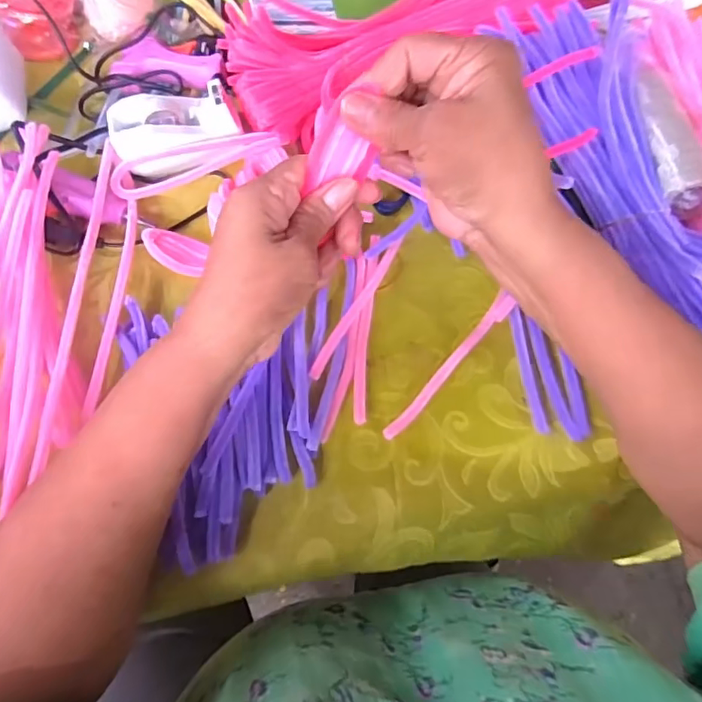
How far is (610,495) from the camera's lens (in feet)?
1.09

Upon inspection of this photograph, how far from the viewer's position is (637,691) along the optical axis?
24.4cm

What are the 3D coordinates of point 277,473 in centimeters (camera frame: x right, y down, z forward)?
(-4.5, 7.2, 31.0)

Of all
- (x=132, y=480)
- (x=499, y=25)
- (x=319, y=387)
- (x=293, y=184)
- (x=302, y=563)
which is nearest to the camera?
(x=132, y=480)

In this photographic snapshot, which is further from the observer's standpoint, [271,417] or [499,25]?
[499,25]

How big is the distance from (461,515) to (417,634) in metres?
0.07

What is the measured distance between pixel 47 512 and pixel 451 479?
0.698 ft

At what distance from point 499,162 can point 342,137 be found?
8.4cm

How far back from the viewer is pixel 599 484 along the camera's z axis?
12.68 inches

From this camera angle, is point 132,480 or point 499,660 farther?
point 499,660

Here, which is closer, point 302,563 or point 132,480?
point 132,480

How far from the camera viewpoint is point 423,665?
0.29m

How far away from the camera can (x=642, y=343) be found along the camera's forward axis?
250mm

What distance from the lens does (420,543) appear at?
308 millimetres

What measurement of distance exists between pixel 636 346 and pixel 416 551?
16.2cm

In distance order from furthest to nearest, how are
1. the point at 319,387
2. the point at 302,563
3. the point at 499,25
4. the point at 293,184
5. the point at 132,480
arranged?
1. the point at 499,25
2. the point at 319,387
3. the point at 302,563
4. the point at 293,184
5. the point at 132,480

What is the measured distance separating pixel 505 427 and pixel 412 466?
0.202ft

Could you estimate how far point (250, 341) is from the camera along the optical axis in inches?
10.03

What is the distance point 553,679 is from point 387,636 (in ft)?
0.31

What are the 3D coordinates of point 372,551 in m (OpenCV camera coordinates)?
(0.011, 0.113, 0.304)

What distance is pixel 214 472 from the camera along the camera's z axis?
0.30m

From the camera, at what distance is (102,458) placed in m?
0.23

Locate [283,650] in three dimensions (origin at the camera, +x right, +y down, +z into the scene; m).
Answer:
(-0.038, 0.162, 0.290)
